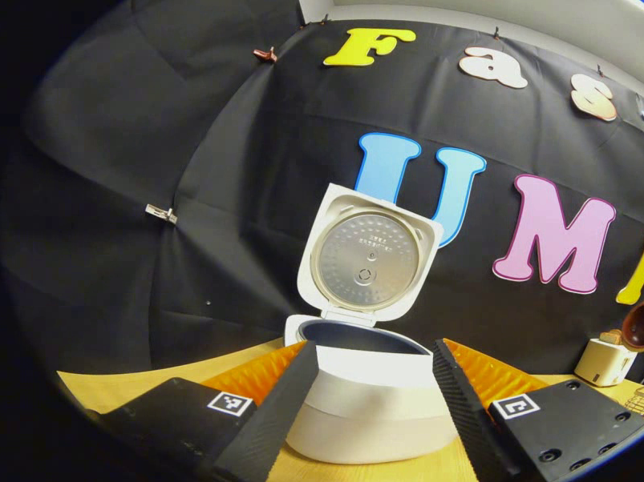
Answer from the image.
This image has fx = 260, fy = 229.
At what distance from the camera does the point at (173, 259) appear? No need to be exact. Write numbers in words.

Sixty-eight centimetres.

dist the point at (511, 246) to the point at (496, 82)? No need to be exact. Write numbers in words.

Fifty-nine centimetres.

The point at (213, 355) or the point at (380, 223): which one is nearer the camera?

The point at (380, 223).

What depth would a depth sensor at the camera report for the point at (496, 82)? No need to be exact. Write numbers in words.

Fifty centimetres.

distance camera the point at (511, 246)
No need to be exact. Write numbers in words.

Forty-nine centimetres.

